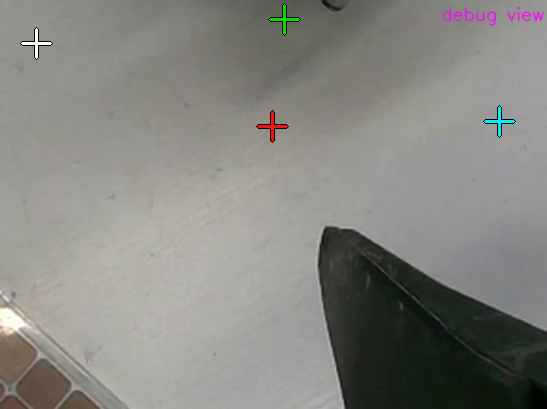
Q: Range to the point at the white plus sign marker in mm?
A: roughly 369 millimeters
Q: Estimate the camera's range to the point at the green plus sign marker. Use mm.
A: roughly 418 millimeters
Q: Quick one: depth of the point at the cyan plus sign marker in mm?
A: roughly 442 millimeters
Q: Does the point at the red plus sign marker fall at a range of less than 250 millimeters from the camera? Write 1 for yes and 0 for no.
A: 0
